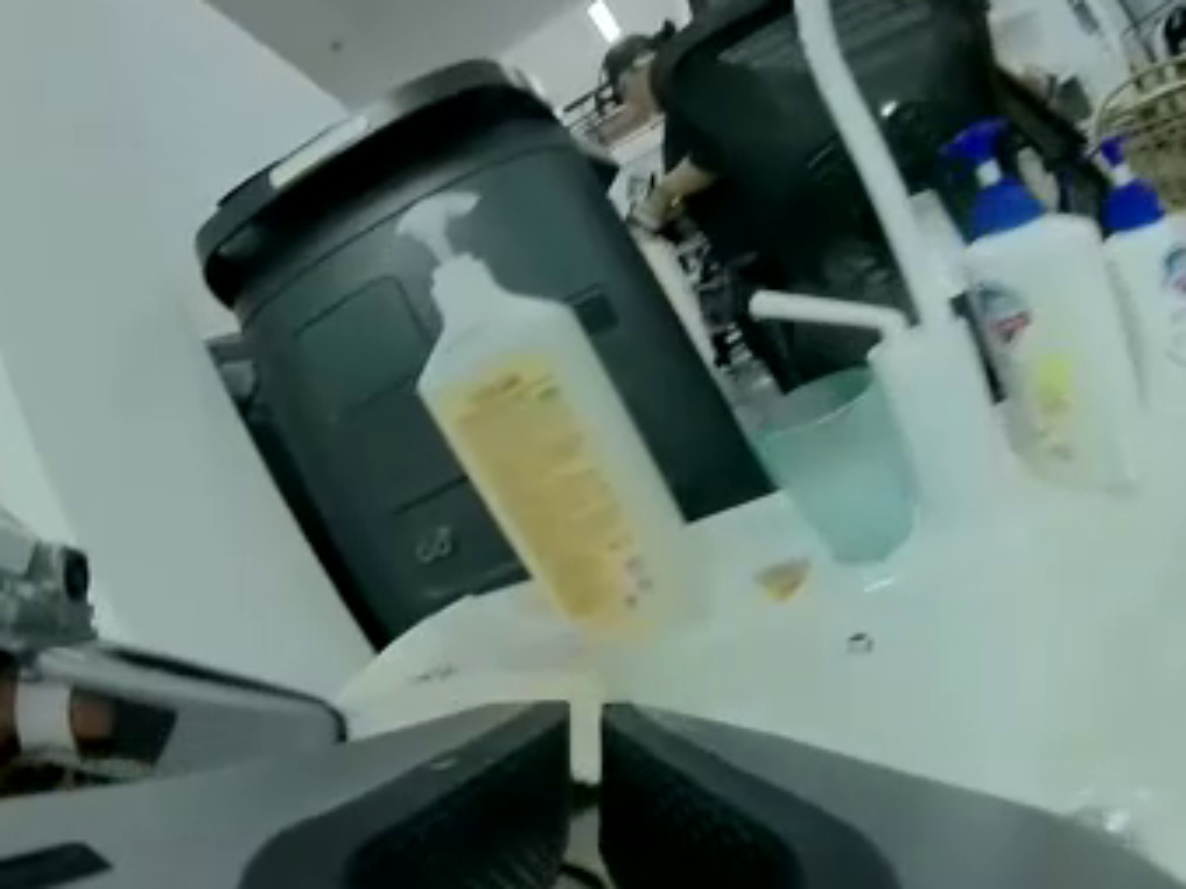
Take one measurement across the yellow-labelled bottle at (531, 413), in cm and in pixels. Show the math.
Actual size: about 29.8 cm
Edges: (414, 208), (653, 628)
Size in pixels = sqrt((653 - 414)^2 + (628 - 208)^2) = 483 px
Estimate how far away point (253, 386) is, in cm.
87.0
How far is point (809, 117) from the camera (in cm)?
67.8
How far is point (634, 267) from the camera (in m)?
0.602
